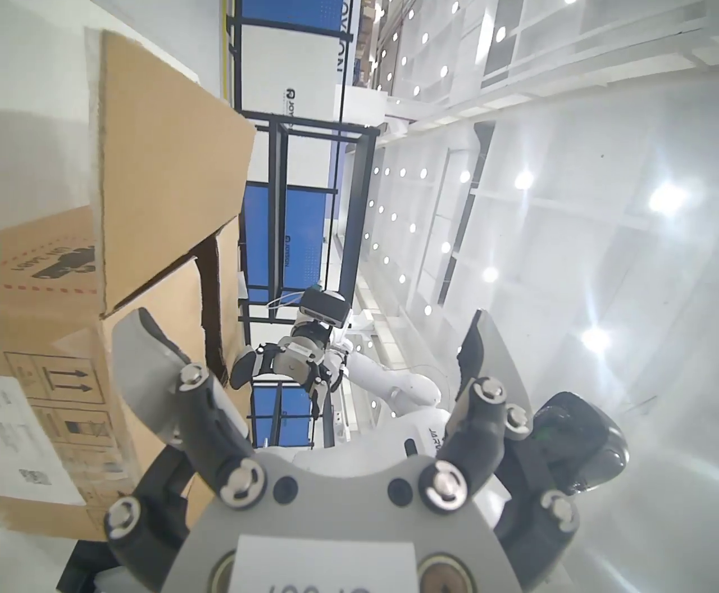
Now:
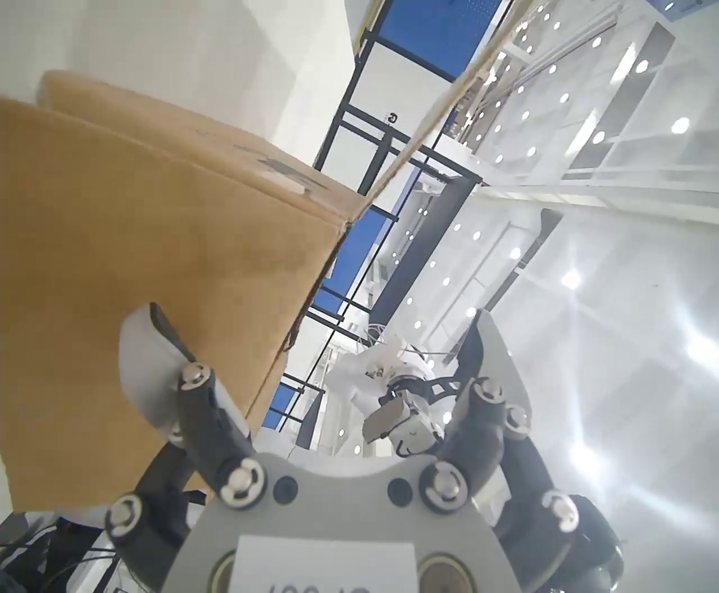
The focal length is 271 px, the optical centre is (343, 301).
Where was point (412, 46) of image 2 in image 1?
[282, 15]
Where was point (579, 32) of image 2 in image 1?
out of view
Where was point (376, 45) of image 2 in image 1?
[244, 27]
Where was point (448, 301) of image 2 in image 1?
[421, 246]
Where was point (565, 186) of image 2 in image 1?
[487, 94]
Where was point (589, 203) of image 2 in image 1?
[513, 101]
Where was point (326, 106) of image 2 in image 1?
hidden
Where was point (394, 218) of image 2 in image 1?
[333, 191]
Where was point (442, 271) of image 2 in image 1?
[406, 219]
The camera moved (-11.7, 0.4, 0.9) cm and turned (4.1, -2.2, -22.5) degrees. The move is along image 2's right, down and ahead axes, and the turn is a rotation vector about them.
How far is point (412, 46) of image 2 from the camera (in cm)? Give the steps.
Same point in image 1: (282, 15)
Lens distortion: too large to triangulate
Depth: about 230.1 cm
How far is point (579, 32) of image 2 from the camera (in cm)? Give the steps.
Same point in image 1: out of view, so can't triangulate
Depth: about 379.2 cm
